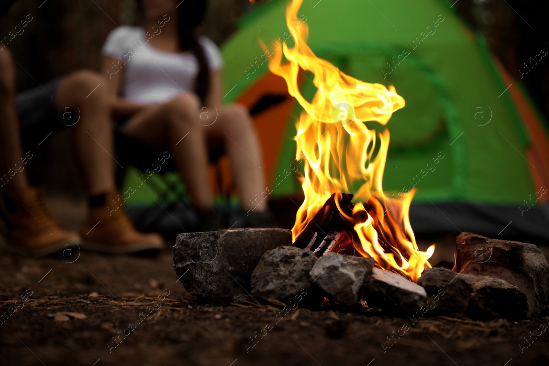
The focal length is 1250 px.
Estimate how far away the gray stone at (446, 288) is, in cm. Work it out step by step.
Edge pixels: (417, 283), (475, 283)
Physical size ≈ 13.8 cm
Size in the image = 475 − 417 = 58 px
Distance from the camera = focal length × physical size ÷ size in the image = 1250 × 13.8 ÷ 58 = 297.4 cm
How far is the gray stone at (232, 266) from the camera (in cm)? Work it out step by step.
Edge pixels: (172, 252), (291, 244)
Physical size ≈ 28.9 cm
Size in the image = √((291 − 172)² + (252 − 244)²) = 119 px
Distance from the camera = focal length × physical size ÷ size in the image = 1250 × 28.9 ÷ 119 = 303.6 cm
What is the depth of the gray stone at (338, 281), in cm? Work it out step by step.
Edge pixels: (316, 260), (363, 283)
Physical size ≈ 12.5 cm
Size in the image = √((363 − 316)² + (283 − 260)²) = 52 px
Distance from the camera = focal length × physical size ÷ size in the image = 1250 × 12.5 ÷ 52 = 300.5 cm
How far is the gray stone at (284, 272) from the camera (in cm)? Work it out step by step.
Edge pixels: (250, 282), (311, 282)
Physical size ≈ 14.5 cm
Size in the image = 311 − 250 = 61 px
Distance from the camera = focal length × physical size ÷ size in the image = 1250 × 14.5 ÷ 61 = 297.1 cm
